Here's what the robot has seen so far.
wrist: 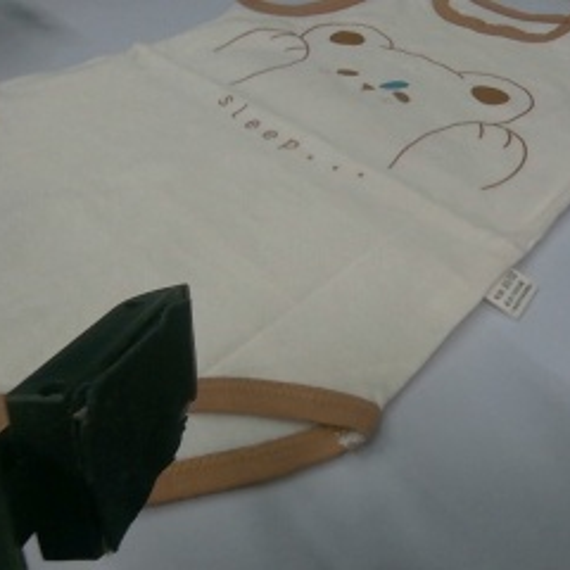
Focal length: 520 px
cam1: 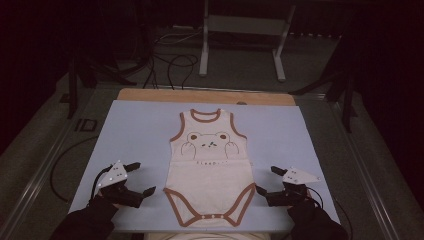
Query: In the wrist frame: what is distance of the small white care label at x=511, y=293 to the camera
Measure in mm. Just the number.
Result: 181
